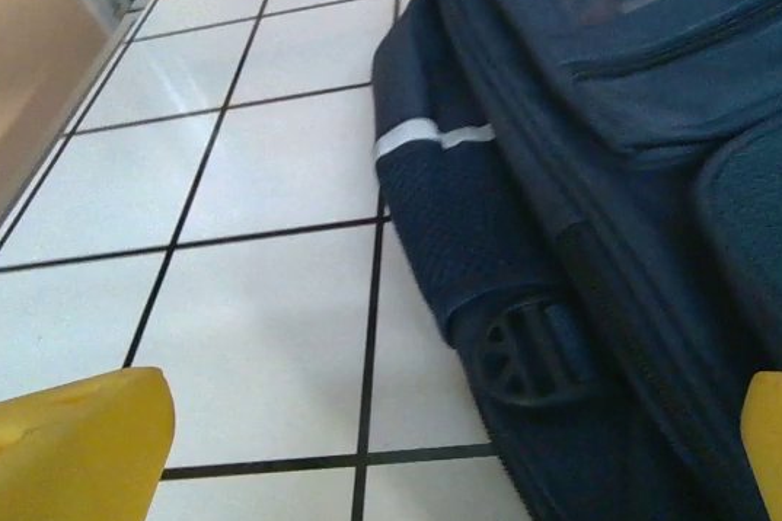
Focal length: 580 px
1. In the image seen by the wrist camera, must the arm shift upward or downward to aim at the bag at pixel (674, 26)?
Aiming the end effector at the bag at pixel (674, 26) requires, in the camera image, a move up.
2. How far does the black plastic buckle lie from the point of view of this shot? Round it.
The camera is separated from the black plastic buckle by 16 cm.
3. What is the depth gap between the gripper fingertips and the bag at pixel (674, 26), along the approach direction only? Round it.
Projected onto the approach axis, the distance from the fingertips to the bag at pixel (674, 26) comes to 13 cm.
